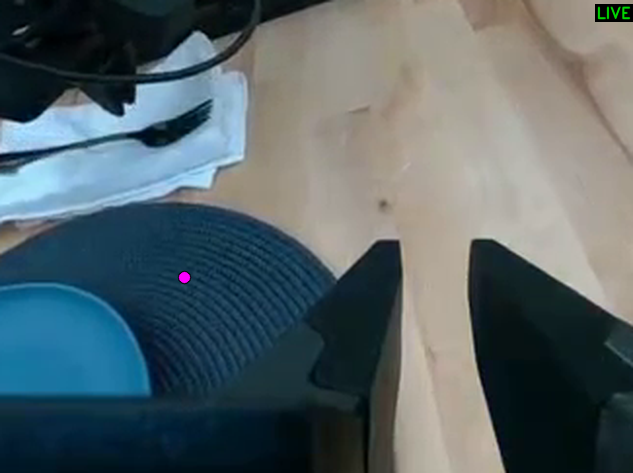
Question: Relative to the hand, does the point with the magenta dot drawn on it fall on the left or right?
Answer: Left, I think.

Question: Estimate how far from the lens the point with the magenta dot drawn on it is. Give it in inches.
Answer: The depth is 14.6 inches.

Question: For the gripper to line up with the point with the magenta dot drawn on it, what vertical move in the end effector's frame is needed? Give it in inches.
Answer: The point with the magenta dot drawn on it is 5.7 inches down.

